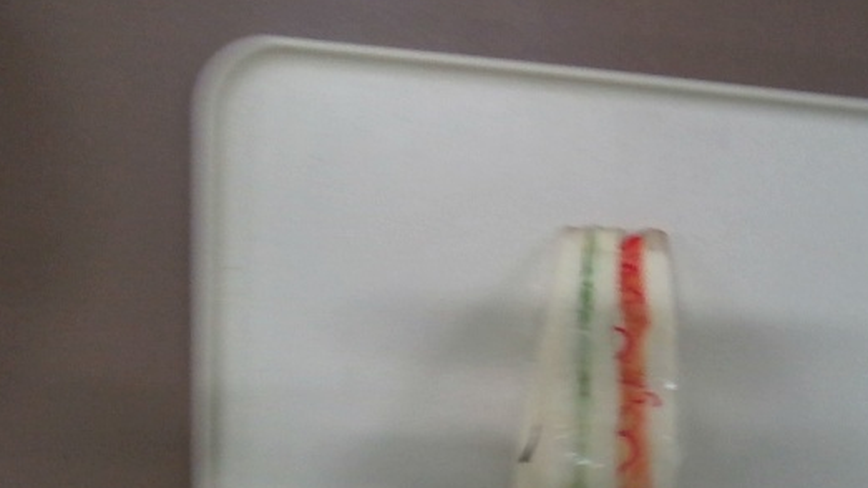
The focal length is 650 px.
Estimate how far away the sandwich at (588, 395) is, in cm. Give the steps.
Real size: about 5.8 cm
Endpoints: (529, 391), (677, 403)
Size in pixels = sqrt((677 - 529)^2 + (403 - 391)^2) = 148 px
Depth = focal length * real size / size in pixels = 650 * 5.8 / 148 = 25.5 cm
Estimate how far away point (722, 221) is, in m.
0.298
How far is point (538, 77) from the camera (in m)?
0.285
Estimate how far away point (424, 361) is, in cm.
30.9
